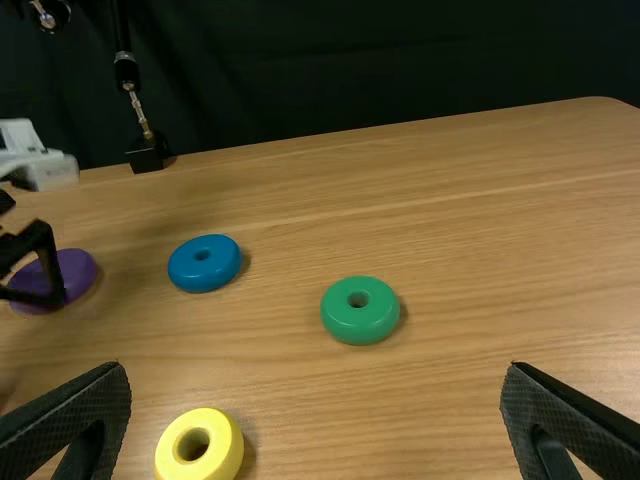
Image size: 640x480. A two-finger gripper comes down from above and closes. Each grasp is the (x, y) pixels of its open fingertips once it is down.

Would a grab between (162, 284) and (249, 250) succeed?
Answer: Yes

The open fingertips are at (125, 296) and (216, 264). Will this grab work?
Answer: No

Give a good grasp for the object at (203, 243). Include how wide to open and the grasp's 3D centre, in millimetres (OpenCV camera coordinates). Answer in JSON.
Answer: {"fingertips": [[160, 285], [251, 251]], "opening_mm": 88, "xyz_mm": [-99, 24, 363]}

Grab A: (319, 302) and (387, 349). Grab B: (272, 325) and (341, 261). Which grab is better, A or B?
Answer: A

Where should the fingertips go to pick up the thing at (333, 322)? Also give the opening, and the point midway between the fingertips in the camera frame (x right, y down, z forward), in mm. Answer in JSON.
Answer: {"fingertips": [[307, 320], [413, 313]], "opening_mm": 79, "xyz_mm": [34, 56, 291]}

